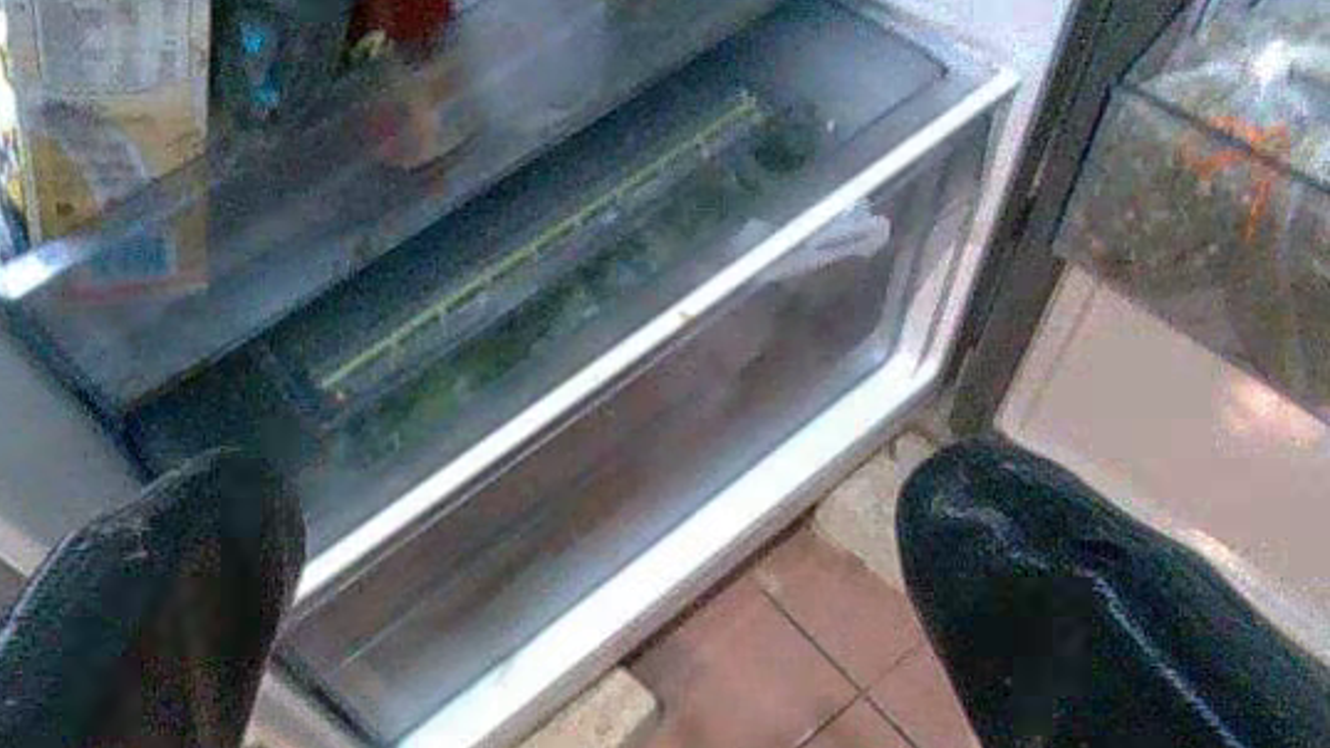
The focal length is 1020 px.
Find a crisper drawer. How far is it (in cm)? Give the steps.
Pixel: (392, 642)
Edge pixels: (326, 694), (976, 179)
Size in pixels = √((976 - 326)² + (694 - 179)²) = 829 px
Actual size ≈ 47.6 cm
Distance from the camera = focal length · actual size / size in pixels = 1020 · 47.6 / 829 = 58.6 cm
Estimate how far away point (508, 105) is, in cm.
49.9
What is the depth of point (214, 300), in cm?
46.2
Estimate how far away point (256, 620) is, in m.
0.092
